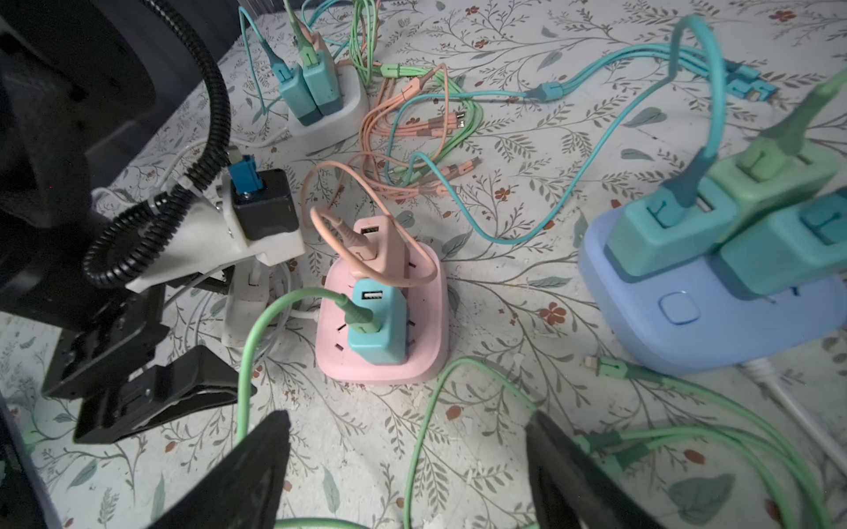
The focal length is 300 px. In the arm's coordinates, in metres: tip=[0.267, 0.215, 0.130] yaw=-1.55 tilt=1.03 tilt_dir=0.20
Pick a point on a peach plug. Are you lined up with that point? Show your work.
Peach plug: at (380, 243)
Going straight down, the gripper lands at: (459, 435)
Gap right in the picture ≈ -0.028 m
Gap up in the picture ≈ 0.097 m
Picture right, in the arm's axes = (cos(yaw), sin(yaw)) = (cos(-1.55), sin(-1.55)) = (0.021, -1.000)
Picture up, in the arm's axes = (-sin(yaw), cos(yaw)) = (1.000, 0.021)
Move = gap right * picture right + gap up * picture up = -0.028 * (0.021, -1.000) + 0.097 * (1.000, 0.021) = (0.096, 0.030) m
Target = tip + move = (0.267, 0.215) + (0.096, 0.030) = (0.363, 0.245) m
Distance to move = sqrt(0.096^2 + 0.030^2) = 0.101 m
Lined up (within 0.02 m)? 0.101 >= 0.02, so no
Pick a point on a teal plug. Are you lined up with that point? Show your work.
Teal plug: at (382, 331)
Going straight down, the gripper lands at: (459, 435)
Gap right in the picture ≈ -0.026 m
Gap up in the picture ≈ 0.045 m
Picture right, in the arm's axes = (cos(yaw), sin(yaw)) = (cos(-1.55), sin(-1.55)) = (0.021, -1.000)
Picture up, in the arm's axes = (-sin(yaw), cos(yaw)) = (1.000, 0.021)
Move = gap right * picture right + gap up * picture up = -0.026 * (0.021, -1.000) + 0.045 * (1.000, 0.021) = (0.044, 0.027) m
Target = tip + move = (0.267, 0.215) + (0.044, 0.027) = (0.311, 0.242) m
Distance to move = sqrt(0.044^2 + 0.027^2) = 0.052 m
Lined up (within 0.02 m)? 0.052 >= 0.02, so no
